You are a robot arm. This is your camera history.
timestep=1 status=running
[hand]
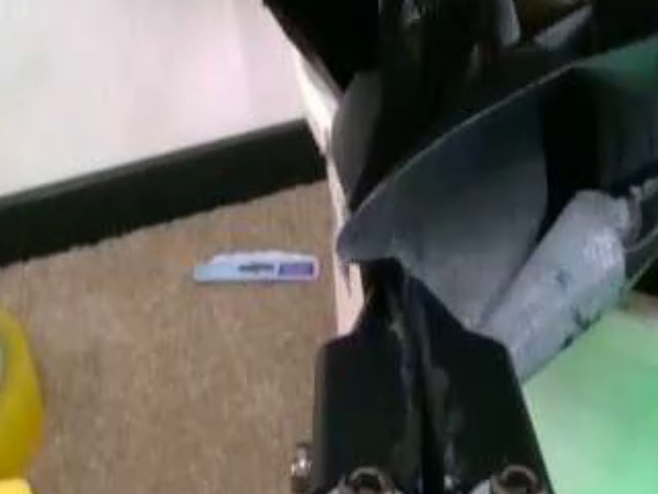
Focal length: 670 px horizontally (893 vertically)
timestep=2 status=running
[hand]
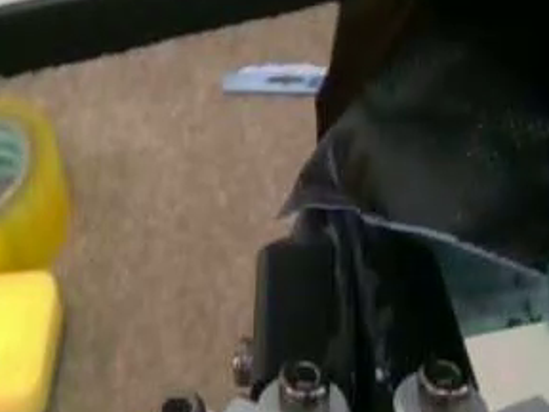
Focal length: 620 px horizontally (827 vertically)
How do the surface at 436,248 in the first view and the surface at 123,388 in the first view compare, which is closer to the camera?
the surface at 436,248 in the first view

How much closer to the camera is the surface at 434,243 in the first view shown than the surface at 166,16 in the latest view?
445 mm

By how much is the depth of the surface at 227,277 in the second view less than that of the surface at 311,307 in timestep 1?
146 mm

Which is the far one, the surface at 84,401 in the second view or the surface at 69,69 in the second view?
the surface at 69,69 in the second view

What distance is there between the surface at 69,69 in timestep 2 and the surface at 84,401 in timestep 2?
274 mm

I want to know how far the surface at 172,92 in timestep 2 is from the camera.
549 mm

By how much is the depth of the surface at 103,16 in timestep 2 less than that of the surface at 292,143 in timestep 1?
96 mm

